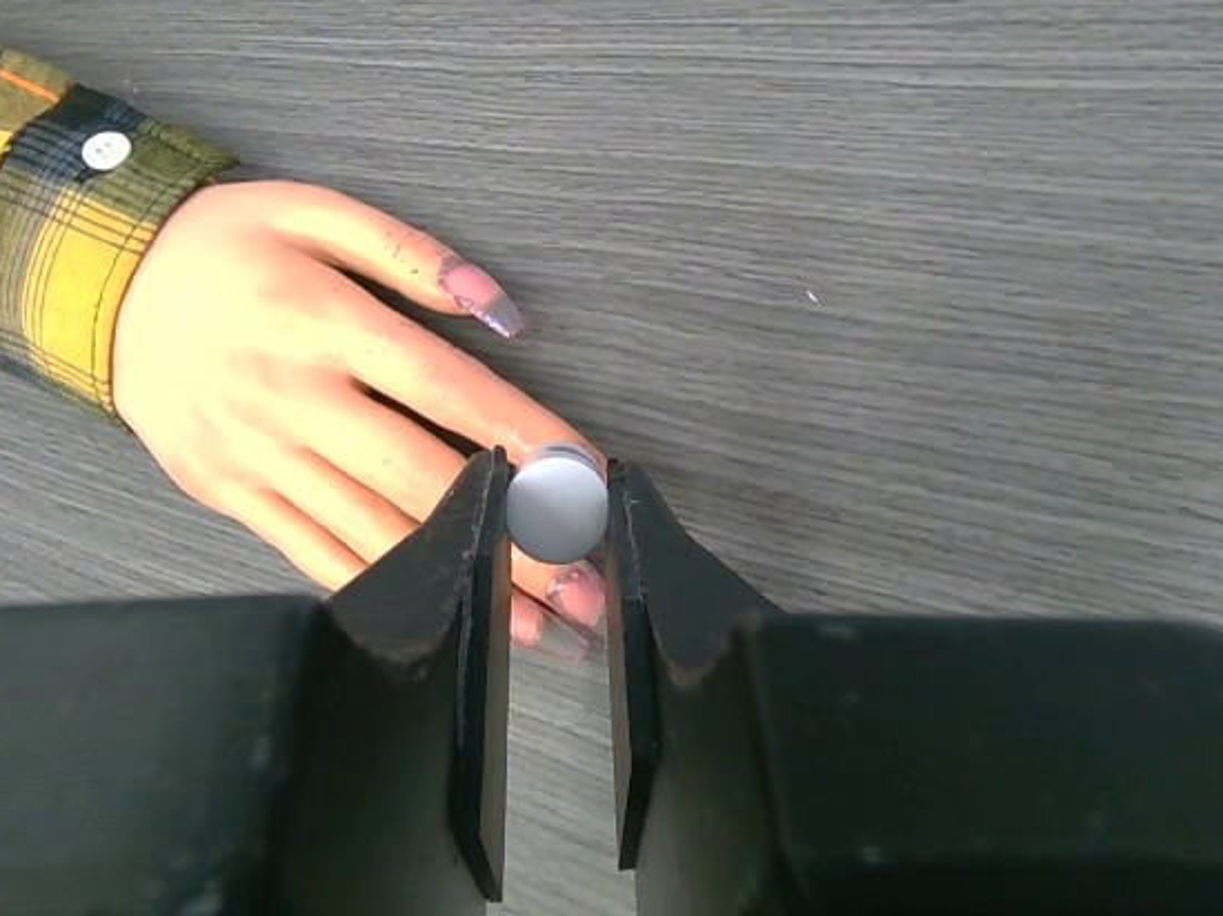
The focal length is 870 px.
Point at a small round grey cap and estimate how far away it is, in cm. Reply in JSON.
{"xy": [557, 492], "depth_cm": 12.7}
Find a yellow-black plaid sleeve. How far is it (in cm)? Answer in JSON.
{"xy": [7, 239], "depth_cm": 22.9}
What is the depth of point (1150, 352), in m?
0.165
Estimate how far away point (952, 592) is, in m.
0.168
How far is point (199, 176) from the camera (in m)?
0.231
